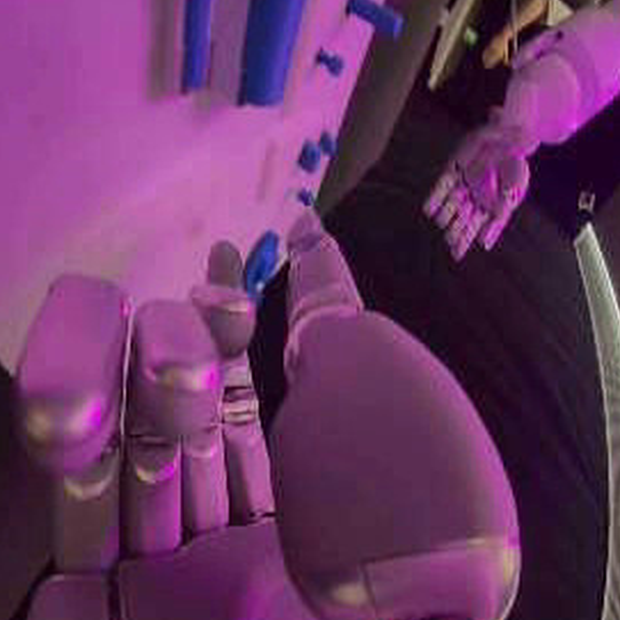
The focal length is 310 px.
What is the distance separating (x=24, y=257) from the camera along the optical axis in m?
0.092

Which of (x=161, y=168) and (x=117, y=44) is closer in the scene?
(x=117, y=44)

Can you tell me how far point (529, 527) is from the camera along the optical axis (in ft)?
2.892

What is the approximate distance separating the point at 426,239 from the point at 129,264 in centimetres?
131.8

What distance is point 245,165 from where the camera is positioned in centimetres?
22.3

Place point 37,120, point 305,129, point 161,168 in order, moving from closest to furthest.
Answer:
point 37,120 → point 161,168 → point 305,129

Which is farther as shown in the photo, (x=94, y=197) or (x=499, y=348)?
(x=499, y=348)

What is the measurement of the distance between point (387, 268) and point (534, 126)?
0.807 meters

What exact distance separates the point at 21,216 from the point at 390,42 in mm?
450

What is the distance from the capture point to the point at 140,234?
0.509 feet

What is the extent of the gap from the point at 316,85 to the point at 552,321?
6.445ft

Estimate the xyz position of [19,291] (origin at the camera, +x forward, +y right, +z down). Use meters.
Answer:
(0.095, -0.122, -0.009)

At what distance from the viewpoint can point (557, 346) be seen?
1.467 meters

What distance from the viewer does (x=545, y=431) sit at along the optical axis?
1.128 metres

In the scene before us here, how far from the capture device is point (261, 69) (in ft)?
0.451

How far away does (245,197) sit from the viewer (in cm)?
25.3

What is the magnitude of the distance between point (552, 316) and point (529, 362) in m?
0.560

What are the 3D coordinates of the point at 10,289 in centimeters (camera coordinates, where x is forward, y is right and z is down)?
(9.0, -12.2, -1.0)

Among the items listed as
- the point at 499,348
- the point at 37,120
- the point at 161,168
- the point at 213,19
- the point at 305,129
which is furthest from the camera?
the point at 499,348

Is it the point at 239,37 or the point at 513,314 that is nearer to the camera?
the point at 239,37

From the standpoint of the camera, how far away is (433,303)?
1160 millimetres

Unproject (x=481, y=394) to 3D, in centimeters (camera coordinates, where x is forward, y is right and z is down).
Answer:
(105.4, 64.6, 24.1)

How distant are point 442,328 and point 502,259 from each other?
0.798 meters
